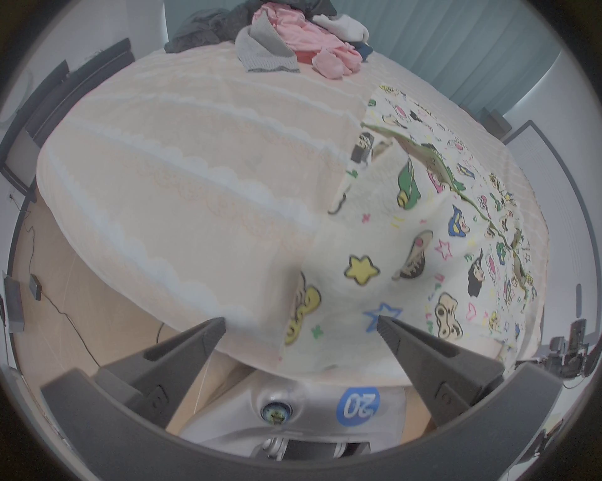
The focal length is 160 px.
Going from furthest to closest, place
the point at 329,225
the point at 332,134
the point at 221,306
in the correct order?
1. the point at 332,134
2. the point at 329,225
3. the point at 221,306

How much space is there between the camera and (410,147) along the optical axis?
160 millimetres

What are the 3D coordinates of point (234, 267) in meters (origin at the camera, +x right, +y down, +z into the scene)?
(-0.041, 0.016, 0.094)

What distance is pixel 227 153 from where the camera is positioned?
11.5 centimetres

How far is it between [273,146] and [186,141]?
8.0 centimetres

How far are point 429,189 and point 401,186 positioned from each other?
6.8 cm

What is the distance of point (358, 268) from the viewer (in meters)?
0.106

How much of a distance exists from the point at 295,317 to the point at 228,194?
0.092 m

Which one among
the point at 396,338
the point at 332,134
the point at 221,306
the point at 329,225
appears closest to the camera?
the point at 396,338

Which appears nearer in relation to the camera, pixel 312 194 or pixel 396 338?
pixel 396 338

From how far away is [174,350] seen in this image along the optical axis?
0.154 ft

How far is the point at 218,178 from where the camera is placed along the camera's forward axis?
10.7 centimetres

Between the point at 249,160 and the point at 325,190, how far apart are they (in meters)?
0.063

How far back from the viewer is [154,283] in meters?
0.087

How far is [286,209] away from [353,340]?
100 millimetres

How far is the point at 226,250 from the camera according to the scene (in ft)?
0.313

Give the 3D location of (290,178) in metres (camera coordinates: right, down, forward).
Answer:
(-0.008, -0.047, 0.118)

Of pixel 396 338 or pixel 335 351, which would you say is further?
pixel 335 351

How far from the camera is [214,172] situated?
0.108 meters

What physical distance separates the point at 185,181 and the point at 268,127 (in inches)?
3.48

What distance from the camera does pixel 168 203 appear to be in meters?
0.095

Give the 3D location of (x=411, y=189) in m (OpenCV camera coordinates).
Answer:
(0.089, -0.041, 0.112)
